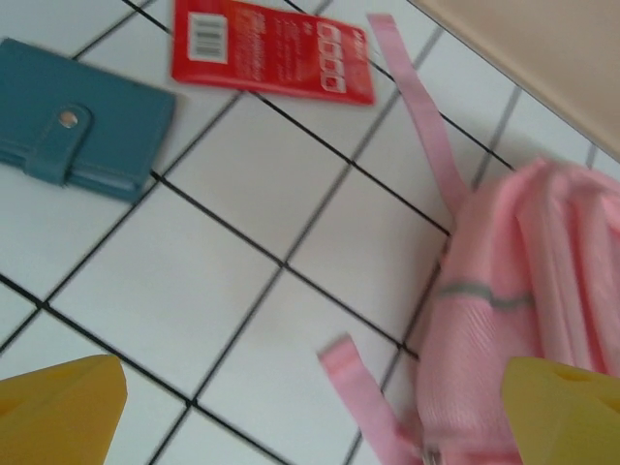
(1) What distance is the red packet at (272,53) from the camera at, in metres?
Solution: Depth: 0.298 metres.
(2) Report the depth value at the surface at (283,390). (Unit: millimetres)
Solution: Depth: 234 millimetres.
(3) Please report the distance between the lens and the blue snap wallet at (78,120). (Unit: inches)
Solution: It's 9.1 inches away.
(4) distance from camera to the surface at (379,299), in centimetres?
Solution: Approximately 27.1 centimetres.
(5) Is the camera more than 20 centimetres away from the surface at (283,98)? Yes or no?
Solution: Yes
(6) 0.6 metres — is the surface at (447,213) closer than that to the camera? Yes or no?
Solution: Yes
